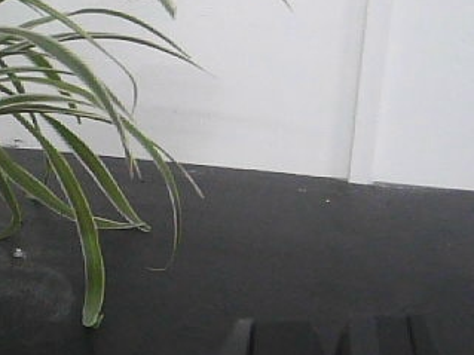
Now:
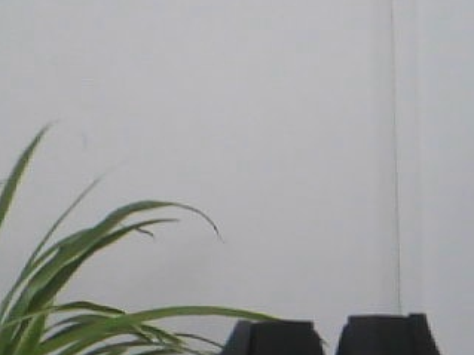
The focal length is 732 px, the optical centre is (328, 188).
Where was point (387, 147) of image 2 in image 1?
out of view
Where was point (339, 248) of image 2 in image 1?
[304, 7]
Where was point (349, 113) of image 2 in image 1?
out of view
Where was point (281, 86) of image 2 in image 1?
out of view
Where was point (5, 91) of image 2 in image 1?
out of view
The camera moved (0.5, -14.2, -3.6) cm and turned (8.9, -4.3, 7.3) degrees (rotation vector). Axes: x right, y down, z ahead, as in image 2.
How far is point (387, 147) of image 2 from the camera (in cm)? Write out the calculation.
Same point in image 1: out of view, so can't triangulate
Estimated depth ≈ 83.4 cm
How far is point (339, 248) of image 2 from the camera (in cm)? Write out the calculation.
Same point in image 1: (304, 7)
Lens distortion: small
Corrected for the turn = (304, 7) rotated by (-8.9, 4.3, -7.3) degrees = (344, 125)
Disparity in y = 125 - 248 = -123 px
Pixels from centre = 125 - 188 = -63 px
Depth = (focal length × move down - pixels from centre × move ahead) / disparity = (732 × (-14.2) - (-63) × (-3.6)) / (-123) = (-10394.4 - 226.8) / (-123) = -10621.2 / (-123) = 86.4 cm
